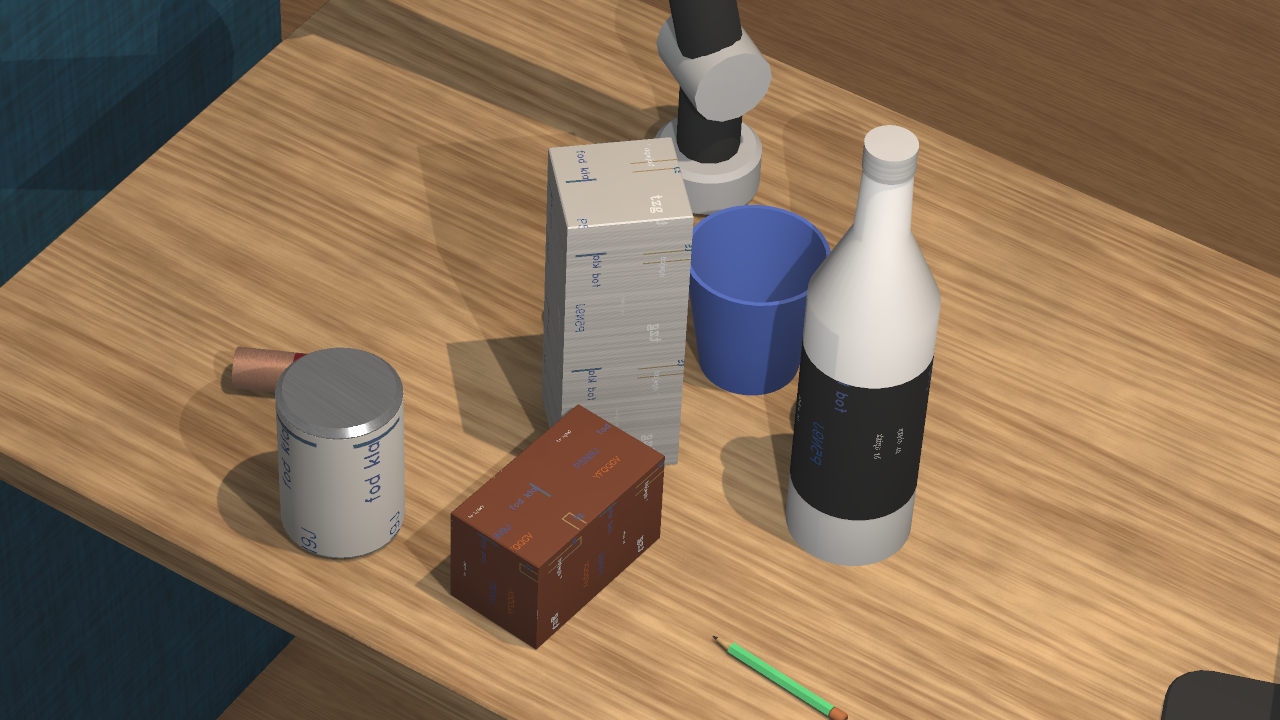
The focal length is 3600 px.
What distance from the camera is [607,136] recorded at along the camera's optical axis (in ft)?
7.92

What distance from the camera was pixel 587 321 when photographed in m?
2.10

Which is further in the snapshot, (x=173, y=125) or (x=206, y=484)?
(x=173, y=125)

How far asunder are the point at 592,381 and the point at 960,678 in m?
0.28

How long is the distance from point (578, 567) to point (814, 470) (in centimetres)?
15.0

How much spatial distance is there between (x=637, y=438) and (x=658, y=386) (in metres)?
0.04

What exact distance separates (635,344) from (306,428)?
203 mm

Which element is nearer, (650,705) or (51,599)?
(650,705)

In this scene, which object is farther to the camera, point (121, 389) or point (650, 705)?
point (121, 389)

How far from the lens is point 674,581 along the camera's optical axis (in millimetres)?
2133

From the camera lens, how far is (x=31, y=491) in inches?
86.50

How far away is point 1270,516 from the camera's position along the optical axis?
2.19m

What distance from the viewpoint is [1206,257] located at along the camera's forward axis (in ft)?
7.71

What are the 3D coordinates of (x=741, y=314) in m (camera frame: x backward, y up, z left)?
(-2.181, 0.028, -0.061)

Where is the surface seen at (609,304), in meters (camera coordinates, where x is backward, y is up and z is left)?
(-2.094, 0.032, 0.018)

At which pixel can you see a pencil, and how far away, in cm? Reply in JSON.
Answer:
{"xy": [782, 680], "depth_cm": 207.2}

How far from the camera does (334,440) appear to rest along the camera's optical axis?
206.0cm

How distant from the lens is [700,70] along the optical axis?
227.8 cm
